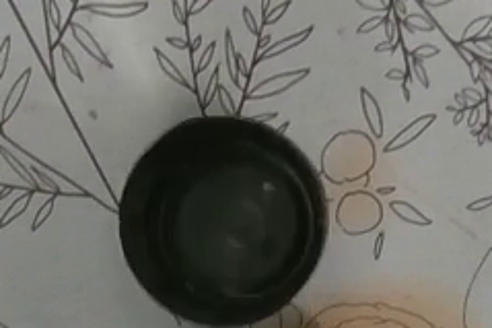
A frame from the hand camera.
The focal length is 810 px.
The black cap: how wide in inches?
1.3 in
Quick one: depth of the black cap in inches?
5.1 in
